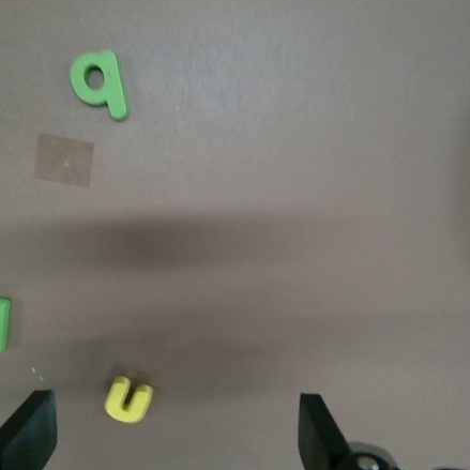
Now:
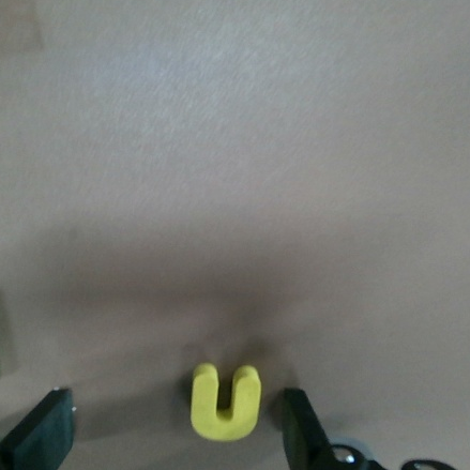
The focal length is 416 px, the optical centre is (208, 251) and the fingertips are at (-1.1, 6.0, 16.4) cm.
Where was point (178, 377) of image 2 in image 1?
[106, 380]
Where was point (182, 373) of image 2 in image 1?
[109, 378]
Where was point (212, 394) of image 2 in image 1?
[121, 394]
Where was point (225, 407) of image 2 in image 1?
[126, 403]
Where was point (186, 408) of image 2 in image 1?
[105, 397]
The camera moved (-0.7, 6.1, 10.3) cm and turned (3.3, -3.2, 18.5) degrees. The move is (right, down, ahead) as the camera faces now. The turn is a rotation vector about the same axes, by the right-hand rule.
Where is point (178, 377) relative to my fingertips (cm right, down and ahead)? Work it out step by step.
Same point in image 1: (106, 380)
Lens distortion: small
With the camera's turn undone = (106, 380) rotated by (-3.3, 3.2, -18.5) degrees = (178, 428)
Parallax in y = 428 - 377 = 51 px
Pixels from centre = 428 - 251 = 177 px
Depth = (focal length * move down - pixels from centre * move ahead) / parallax = (416 * 6.1 - 177 * 10.3) / 51 = (2537.6 - 1823.1) / 51 = 714.5 / 51 = 14.0 cm
Right of the camera = (x - centre x) * depth / focal length = (178 - 208) * 14.0 / 416 = -1.0 cm
Down from the camera = (y - centre y) * depth / focal length = (377 - 251) * 14.0 / 416 = 4.2 cm
From the fingertips = (right, down, depth) - fingertips = (-1.0, 4.2, 14.0) - (-1.1, 6.0, 16.4) = (0.1, -1.8, -2.4) cm
Between the fingers? no
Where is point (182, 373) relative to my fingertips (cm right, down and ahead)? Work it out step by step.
Same point in image 1: (109, 378)
Lens distortion: small
With the camera's turn undone = (109, 378) rotated by (-3.3, 3.2, -18.5) degrees = (181, 425)
Parallax in y = 425 - 373 = 52 px
Pixels from centre = 425 - 251 = 174 px
Depth = (focal length * move down - pixels from centre * move ahead) / parallax = (416 * 6.1 - 174 * 10.3) / 52 = (2537.6 - 1792.2) / 52 = 745.4 / 52 = 14.3 cm
Right of the camera = (x - centre x) * depth / focal length = (182 - 208) * 14.3 / 416 = -0.9 cm
Down from the camera = (y - centre y) * depth / focal length = (373 - 251) * 14.3 / 416 = 4.2 cm
From the fingertips = (right, down, depth) - fingertips = (-0.9, 4.2, 14.3) - (-1.1, 6.0, 16.4) = (0.2, -1.8, -2.1) cm
Between the fingers? no
